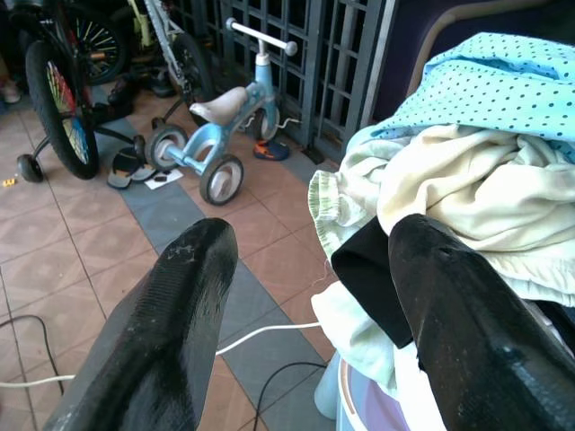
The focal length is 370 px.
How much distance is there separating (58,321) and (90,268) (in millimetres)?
160

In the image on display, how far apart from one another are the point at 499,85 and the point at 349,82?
3.582ft

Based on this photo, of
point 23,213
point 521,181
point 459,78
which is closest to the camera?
point 521,181

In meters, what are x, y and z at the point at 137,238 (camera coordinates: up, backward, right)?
(-0.069, -1.097, -0.470)

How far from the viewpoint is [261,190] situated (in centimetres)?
126.5

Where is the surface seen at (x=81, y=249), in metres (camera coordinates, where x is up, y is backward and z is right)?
(-0.099, -1.061, -0.623)

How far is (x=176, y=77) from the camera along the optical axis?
144.3 cm

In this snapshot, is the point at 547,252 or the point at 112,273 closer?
the point at 547,252

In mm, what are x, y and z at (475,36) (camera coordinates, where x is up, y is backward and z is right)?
(128, -258, 130)

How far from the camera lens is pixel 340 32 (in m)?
1.167

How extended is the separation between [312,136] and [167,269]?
1.373m

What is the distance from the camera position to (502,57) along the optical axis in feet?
0.745

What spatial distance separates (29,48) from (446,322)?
1.370 meters

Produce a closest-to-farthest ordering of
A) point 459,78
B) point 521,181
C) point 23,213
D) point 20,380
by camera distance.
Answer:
1. point 521,181
2. point 459,78
3. point 20,380
4. point 23,213

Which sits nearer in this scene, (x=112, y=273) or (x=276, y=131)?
(x=112, y=273)

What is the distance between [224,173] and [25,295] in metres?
0.631

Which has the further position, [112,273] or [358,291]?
[112,273]

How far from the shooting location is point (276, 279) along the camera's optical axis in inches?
40.43

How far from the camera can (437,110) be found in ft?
0.760

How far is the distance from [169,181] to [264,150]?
0.363 m

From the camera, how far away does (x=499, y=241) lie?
0.188 m

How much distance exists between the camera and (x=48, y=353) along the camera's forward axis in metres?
0.865

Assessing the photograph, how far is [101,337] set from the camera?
61 millimetres
